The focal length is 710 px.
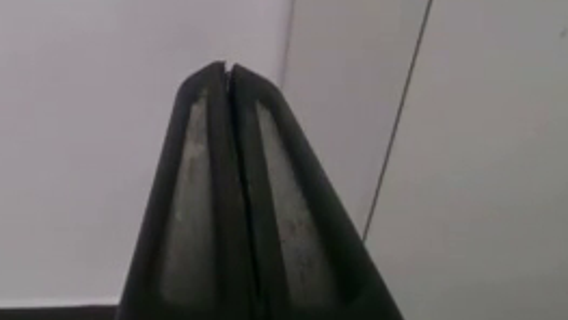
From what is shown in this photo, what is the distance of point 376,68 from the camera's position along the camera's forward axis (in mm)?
452

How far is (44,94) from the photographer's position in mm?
701

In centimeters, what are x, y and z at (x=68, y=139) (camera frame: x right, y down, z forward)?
(-23.8, -2.2, 75.0)

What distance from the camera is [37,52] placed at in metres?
0.667

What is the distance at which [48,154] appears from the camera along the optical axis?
0.761 m

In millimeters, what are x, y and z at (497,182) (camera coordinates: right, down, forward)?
(134, 14, 486)

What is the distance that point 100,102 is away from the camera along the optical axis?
720mm

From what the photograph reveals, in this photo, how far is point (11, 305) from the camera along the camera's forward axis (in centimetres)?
93.6

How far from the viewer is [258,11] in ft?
2.226

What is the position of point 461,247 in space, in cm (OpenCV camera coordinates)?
(12.1, 6.1, 53.1)

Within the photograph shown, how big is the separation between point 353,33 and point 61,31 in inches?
12.14

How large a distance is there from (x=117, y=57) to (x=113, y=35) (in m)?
0.026

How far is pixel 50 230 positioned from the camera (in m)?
0.848

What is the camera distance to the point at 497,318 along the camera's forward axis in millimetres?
619

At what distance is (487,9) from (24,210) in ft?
2.013
